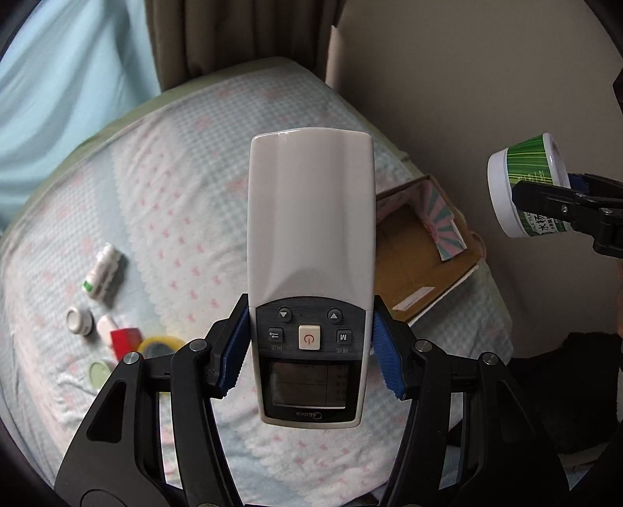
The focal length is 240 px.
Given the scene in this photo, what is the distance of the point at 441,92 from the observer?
42.5 cm

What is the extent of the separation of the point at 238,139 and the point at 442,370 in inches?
20.52

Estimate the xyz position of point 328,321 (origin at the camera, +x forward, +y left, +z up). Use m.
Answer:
(0.095, -0.007, -0.033)

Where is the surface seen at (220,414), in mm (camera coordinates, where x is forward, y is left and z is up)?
(285, 143, -273)

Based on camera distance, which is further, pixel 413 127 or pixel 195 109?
pixel 413 127

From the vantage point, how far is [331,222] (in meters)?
0.096

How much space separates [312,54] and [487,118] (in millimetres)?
547

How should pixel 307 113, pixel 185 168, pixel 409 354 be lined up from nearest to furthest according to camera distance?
1. pixel 409 354
2. pixel 185 168
3. pixel 307 113

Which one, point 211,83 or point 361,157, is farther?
point 211,83

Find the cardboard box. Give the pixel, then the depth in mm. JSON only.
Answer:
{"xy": [425, 261], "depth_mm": 409}

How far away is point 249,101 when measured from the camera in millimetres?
501

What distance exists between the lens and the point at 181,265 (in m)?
0.366

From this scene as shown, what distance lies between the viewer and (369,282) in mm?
97

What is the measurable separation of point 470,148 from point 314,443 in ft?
2.222

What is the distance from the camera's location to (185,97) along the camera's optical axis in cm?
48.1

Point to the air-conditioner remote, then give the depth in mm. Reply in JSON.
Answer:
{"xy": [310, 250], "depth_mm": 95}

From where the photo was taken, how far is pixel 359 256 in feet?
0.317

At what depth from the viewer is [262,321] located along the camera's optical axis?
96 millimetres

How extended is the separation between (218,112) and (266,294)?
546 millimetres
